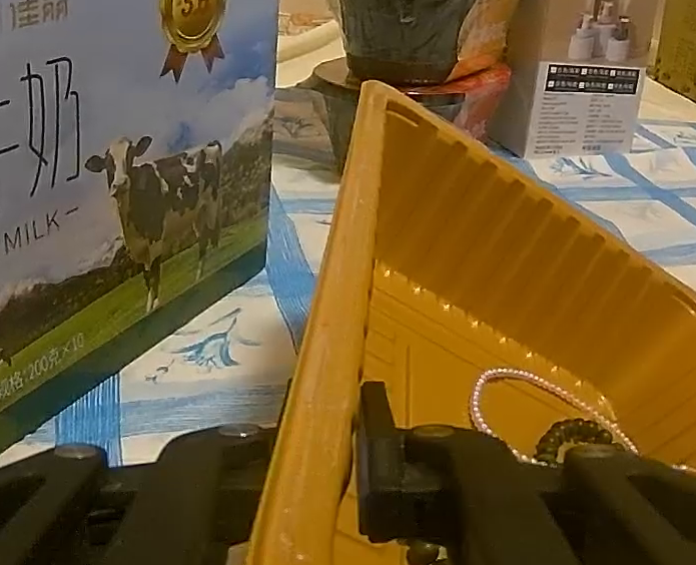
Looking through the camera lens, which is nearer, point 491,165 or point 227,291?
point 491,165

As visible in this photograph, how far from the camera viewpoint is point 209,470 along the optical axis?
0.09m

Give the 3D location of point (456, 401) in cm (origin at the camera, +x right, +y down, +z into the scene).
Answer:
(4.2, 4.7, 29.0)

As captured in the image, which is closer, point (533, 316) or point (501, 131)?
point (533, 316)

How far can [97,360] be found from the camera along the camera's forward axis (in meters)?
0.33

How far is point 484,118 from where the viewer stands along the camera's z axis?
24.61 inches

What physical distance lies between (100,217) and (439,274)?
152 mm

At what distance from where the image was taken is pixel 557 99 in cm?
64.9

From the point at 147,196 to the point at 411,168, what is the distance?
11.7 cm

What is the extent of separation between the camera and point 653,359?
0.35m

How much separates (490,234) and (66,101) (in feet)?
0.62

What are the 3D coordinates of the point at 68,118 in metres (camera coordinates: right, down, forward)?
(-0.107, -0.061, 0.265)

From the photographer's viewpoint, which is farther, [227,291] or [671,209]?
[671,209]

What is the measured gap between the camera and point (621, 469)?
0.09 meters

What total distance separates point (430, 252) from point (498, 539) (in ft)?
0.86

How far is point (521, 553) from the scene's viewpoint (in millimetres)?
72

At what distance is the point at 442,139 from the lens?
31.3cm

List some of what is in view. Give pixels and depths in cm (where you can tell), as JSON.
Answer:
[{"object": "pale chain", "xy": [496, 396]}, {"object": "yellow tray", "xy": [521, 270], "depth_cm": 33.9}]
